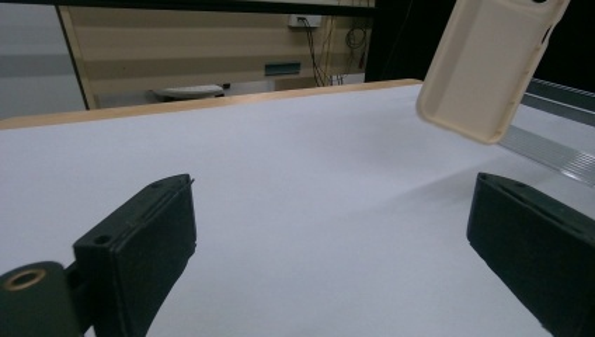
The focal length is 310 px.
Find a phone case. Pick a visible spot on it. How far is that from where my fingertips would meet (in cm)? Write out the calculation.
Where the fingertips would meet: pixel (323, 188), depth: about 11.4 cm
Phone case: pixel (493, 45), depth: about 24.8 cm
Ahead = object depth - fingertip depth = 24.8 - 11.4 = 13.4 cm
Right of the fingertips: about 15.1 cm
Down from the fingertips: about -10.9 cm
Total distance = sqrt(ahead^2 + right^2 + down^2) = sqrt(13.4^2 + 15.1^2 + (-10.9)^2) = 22.9 cm
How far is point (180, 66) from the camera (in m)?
1.358
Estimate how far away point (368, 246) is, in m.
0.225
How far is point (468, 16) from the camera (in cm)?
24.3
